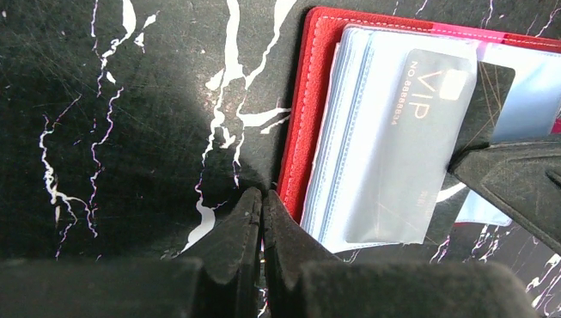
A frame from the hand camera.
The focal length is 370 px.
Question: Estimate depth: pixel (8, 147).
Options: 182 millimetres | 102 millimetres
Answer: 102 millimetres

Question: How far off is pixel (536, 70) from whoever took this picture?
Options: 88 millimetres | 172 millimetres | 45 millimetres
Answer: 172 millimetres

Question: Tell me the distance between pixel (99, 220) and pixel (125, 29).
Options: 140 millimetres | 14 millimetres | 65 millimetres | 30 millimetres
Answer: 65 millimetres

Question: Estimate the distance that separates pixel (8, 147) and pixel (205, 87).
Options: 42 millimetres | 60 millimetres | 119 millimetres | 84 millimetres
Answer: 60 millimetres

Question: does pixel (356, 221) sit further than 76 millimetres away from the lens
Options: No | Yes
Answer: Yes

Question: What's the camera depth reading for pixel (125, 29)?
Options: 456 millimetres | 102 millimetres | 965 millimetres | 215 millimetres
Answer: 102 millimetres

Question: Work out how far pixel (536, 70) is from pixel (356, 221).
Options: 109 millimetres | 54 millimetres
Answer: 109 millimetres

